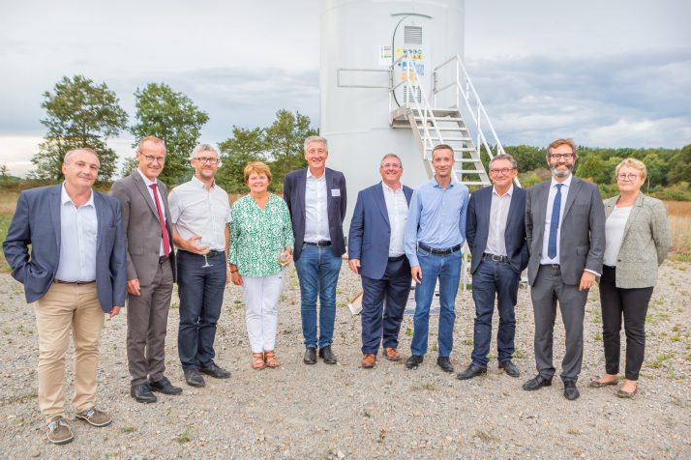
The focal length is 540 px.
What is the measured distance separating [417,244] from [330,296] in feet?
3.80

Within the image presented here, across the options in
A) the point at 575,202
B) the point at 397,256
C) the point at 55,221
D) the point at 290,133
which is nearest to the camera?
the point at 55,221

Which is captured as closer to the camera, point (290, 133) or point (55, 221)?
point (55, 221)

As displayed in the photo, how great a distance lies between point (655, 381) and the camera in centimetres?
571

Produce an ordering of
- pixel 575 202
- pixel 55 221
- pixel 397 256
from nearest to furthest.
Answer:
1. pixel 55 221
2. pixel 575 202
3. pixel 397 256

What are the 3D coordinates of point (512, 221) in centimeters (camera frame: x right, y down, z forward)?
(165, -8, 535)

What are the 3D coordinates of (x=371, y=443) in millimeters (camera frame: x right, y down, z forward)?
(203, 1692, 4272)

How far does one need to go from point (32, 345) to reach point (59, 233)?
3714mm

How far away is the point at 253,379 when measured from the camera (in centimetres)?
564

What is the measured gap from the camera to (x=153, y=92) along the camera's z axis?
3642 centimetres

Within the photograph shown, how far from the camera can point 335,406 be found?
4965 millimetres

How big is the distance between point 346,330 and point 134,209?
12.5 ft

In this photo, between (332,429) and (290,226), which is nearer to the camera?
(332,429)

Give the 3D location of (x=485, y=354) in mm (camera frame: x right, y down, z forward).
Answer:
(1468, 1306, 5669)

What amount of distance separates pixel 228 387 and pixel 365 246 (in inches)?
79.4

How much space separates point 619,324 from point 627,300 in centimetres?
38

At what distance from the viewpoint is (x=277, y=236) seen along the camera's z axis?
222 inches

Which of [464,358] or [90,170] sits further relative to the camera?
[464,358]

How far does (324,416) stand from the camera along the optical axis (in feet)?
15.6

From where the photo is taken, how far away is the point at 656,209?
16.2 feet

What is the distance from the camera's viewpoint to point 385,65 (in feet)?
36.6

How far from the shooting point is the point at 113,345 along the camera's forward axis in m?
6.90

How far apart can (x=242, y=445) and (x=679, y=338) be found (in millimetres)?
6190
